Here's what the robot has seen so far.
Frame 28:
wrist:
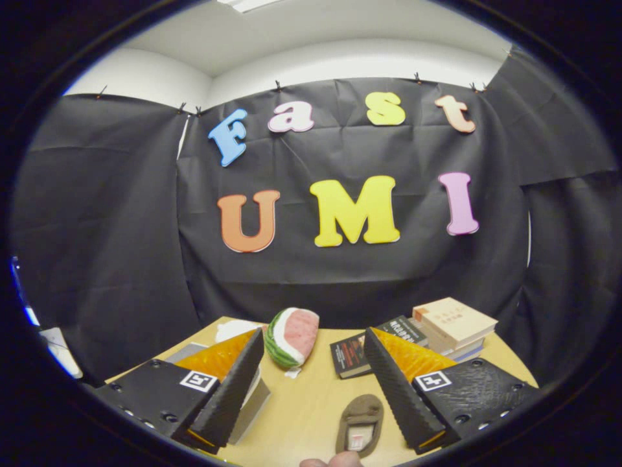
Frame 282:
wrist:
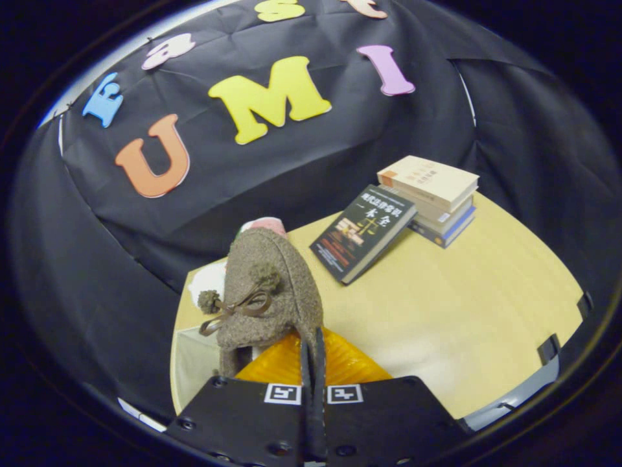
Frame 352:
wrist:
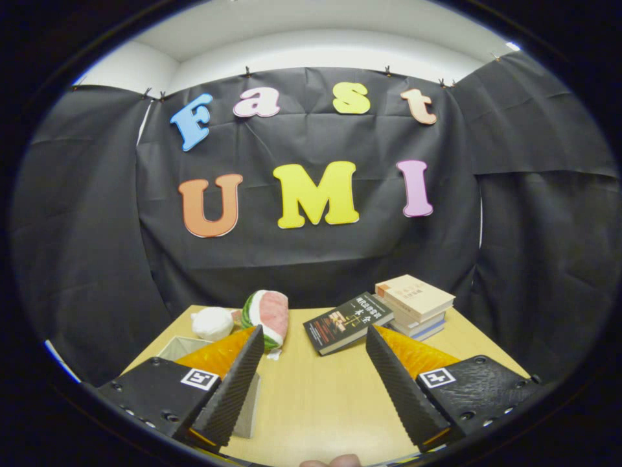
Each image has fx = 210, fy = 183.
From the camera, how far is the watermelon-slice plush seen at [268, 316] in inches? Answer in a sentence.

The watermelon-slice plush seen at [268, 316] appears at a camera distance of 22.8 inches.

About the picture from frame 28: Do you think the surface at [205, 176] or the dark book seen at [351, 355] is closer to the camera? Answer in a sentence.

Weighing the surface at [205, 176] against the dark book seen at [351, 355] for camera distance, the nearer is the dark book seen at [351, 355].

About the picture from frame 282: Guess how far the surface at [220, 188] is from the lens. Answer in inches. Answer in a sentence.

Judging by eye, the surface at [220, 188] is 27.1 inches from the camera.

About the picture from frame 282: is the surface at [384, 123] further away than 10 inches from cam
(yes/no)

yes

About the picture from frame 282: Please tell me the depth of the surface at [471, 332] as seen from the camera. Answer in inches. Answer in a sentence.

The photo places the surface at [471, 332] at a depth of 10.2 inches.

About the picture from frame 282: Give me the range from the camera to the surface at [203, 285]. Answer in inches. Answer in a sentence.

In camera coordinates, the surface at [203, 285] has a depth of 20.0 inches.

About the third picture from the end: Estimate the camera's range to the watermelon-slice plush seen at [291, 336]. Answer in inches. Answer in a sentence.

The watermelon-slice plush seen at [291, 336] appears at a camera distance of 20.7 inches.

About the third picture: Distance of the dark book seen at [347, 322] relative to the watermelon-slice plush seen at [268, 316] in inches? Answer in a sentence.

The dark book seen at [347, 322] lies at a distance from the watermelon-slice plush seen at [268, 316] of about 9.5 inches.

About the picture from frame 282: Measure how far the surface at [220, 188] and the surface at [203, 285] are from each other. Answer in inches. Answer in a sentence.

A string stretched from the surface at [220, 188] to the surface at [203, 285] would measure 15.4 inches.

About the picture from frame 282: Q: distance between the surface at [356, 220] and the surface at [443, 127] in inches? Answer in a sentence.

The surface at [356, 220] and the surface at [443, 127] are 27.9 inches apart.

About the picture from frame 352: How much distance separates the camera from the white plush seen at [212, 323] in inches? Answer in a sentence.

From the lens, the white plush seen at [212, 323] is about 22.0 inches away.

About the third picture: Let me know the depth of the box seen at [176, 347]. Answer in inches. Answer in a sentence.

The range from the camera to the box seen at [176, 347] is 13.9 inches.

